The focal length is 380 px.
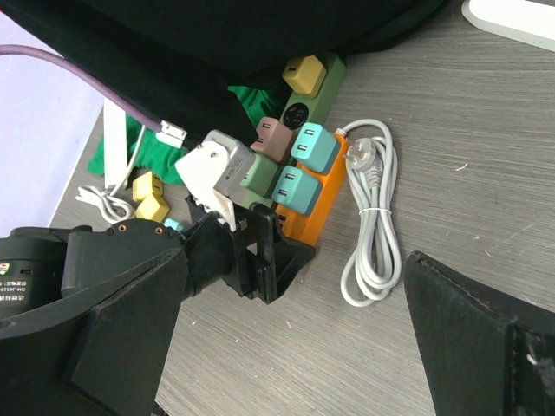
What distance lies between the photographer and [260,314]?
1.463ft

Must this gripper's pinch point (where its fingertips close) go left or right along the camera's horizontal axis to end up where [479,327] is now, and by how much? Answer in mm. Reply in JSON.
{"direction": "right", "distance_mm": 41}

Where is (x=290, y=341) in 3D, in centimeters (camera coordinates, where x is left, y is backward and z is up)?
(-1.5, -41.2, -14.7)

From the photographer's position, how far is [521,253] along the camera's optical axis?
308 millimetres

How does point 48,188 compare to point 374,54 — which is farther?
point 48,188

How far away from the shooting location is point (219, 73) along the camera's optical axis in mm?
343

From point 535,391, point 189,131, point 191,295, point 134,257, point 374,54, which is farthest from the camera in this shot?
point 374,54

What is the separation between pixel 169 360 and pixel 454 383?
0.480 m

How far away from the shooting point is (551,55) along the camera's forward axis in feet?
1.112

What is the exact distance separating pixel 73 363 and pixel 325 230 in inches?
14.24

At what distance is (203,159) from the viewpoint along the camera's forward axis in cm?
29.6

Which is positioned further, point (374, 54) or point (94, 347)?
point (374, 54)

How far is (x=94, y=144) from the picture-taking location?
825mm

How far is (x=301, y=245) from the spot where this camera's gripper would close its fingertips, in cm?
23.3

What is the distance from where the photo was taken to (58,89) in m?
0.865

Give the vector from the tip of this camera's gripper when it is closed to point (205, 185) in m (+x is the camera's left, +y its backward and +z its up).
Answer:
(0.062, -0.149, 0.037)

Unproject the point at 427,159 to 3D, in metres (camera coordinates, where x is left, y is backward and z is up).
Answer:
(-0.157, -0.381, 0.051)

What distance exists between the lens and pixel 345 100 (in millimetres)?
465

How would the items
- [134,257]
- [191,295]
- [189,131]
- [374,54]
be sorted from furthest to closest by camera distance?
[374,54], [189,131], [191,295], [134,257]

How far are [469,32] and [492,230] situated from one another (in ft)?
0.734

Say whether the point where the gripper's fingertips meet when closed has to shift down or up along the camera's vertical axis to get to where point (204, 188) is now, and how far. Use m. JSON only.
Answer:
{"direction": "up", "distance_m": 0.035}

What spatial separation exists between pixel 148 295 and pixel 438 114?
36.7cm

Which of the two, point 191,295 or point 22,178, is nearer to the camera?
point 191,295

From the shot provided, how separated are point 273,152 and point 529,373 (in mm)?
377

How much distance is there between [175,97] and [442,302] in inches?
10.77

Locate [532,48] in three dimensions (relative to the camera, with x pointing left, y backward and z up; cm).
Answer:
(-25.0, -35.2, 15.7)

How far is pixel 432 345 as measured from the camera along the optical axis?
0.114m
